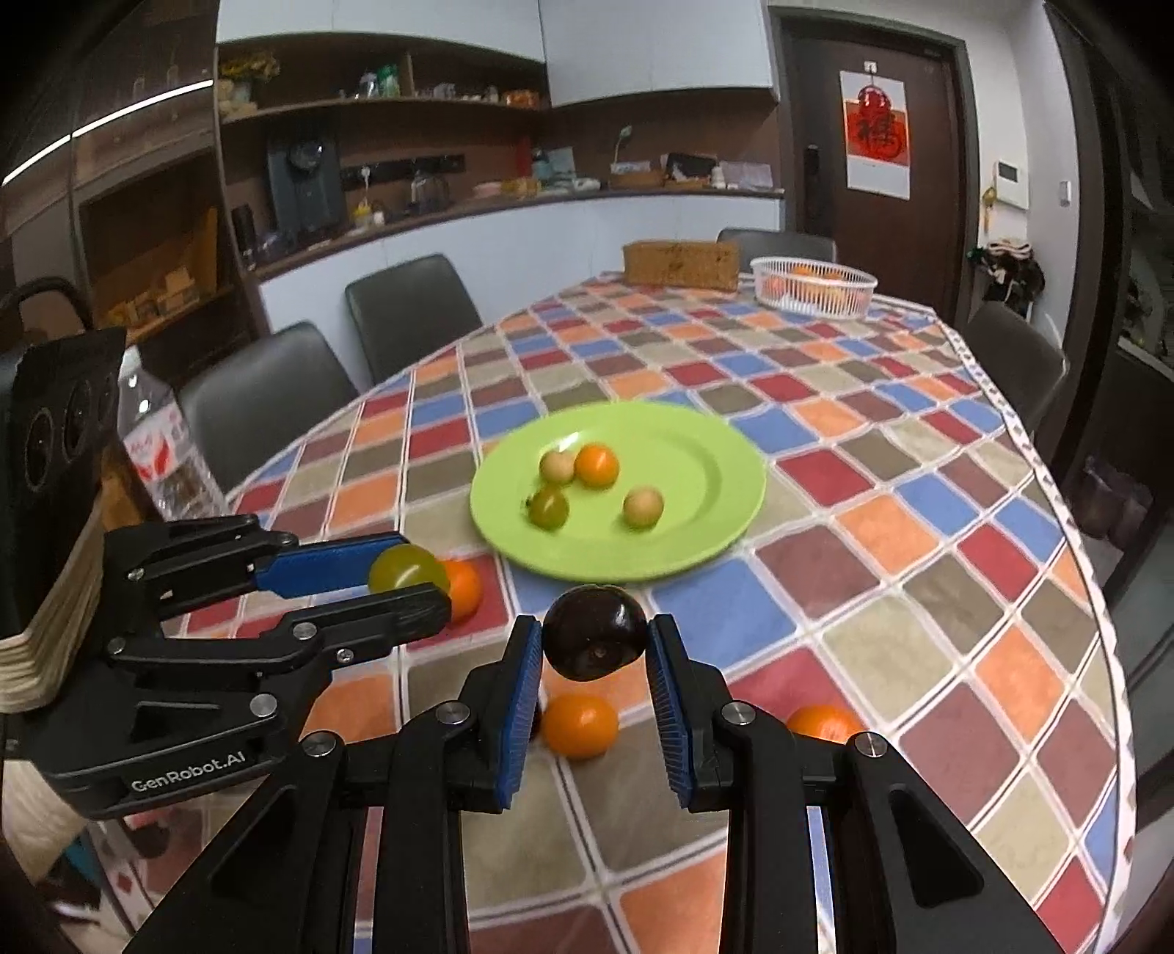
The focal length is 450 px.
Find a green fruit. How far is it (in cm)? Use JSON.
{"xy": [405, 564], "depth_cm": 13.5}
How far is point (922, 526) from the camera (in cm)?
28.1
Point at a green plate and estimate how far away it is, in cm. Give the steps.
Position in the image: (706, 472)
Endpoints: (471, 492), (764, 492)
Size in the image = 764 - 471 = 293 px
Physical size ≈ 21.5 cm
Distance from the camera = focal length · physical size / size in the image = 450 · 21.5 / 293 = 33.0 cm
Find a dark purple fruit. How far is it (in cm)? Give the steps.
Position in the image: (593, 630)
Endpoints: (573, 588), (612, 672)
Size in the image = √((612 - 573)² + (672 - 588)²) = 93 px
Physical size ≈ 2.5 cm
Distance from the camera = focal length · physical size / size in the image = 450 · 2.5 / 93 = 12.1 cm
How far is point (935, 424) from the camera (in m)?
0.395
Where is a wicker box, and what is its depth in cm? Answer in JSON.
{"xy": [650, 263], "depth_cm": 90.4}
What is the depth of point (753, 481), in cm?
31.4
